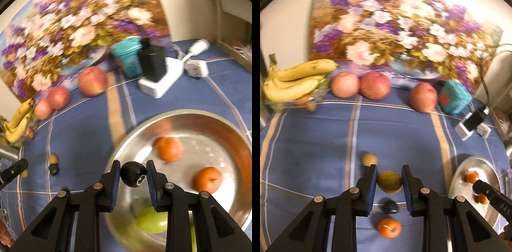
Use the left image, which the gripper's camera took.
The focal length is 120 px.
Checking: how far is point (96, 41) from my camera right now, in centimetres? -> about 26.4 cm
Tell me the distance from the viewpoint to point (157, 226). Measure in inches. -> about 3.9 in
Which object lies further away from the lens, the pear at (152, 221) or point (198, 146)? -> point (198, 146)
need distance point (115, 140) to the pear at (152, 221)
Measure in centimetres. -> about 14.4 cm
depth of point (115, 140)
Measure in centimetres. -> about 20.9 cm
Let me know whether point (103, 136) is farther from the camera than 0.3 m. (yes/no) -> no
